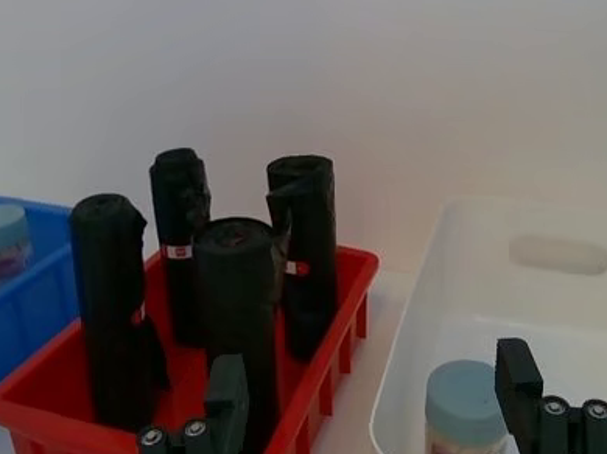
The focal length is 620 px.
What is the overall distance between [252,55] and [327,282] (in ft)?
0.787

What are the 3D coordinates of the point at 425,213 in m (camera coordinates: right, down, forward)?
(0.116, -0.013, 0.574)

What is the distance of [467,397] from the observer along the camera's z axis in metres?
0.338

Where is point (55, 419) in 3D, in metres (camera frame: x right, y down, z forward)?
(-0.134, 0.104, 0.355)

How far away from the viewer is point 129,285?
38.5 centimetres

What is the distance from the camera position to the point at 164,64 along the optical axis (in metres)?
0.613

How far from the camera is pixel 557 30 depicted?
0.457 metres

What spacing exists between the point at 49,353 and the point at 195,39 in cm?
32.1

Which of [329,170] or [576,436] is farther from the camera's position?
[329,170]

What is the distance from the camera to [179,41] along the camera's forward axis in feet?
1.949

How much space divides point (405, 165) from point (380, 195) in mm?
41

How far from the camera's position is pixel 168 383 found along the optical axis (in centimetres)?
46.5

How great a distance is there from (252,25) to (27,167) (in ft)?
1.161

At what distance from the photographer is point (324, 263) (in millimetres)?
451

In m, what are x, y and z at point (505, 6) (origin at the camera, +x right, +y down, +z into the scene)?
(0.161, -0.176, 0.466)

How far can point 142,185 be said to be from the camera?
2.276ft

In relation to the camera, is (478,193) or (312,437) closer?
(312,437)

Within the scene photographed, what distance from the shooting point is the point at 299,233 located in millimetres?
434

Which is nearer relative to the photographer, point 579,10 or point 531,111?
point 579,10

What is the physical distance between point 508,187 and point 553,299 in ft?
0.341

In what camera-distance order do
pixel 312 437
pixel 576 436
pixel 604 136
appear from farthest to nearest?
pixel 604 136
pixel 312 437
pixel 576 436

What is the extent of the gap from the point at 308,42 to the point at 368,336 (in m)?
0.264

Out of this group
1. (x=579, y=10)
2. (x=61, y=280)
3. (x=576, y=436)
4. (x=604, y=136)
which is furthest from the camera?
(x=61, y=280)
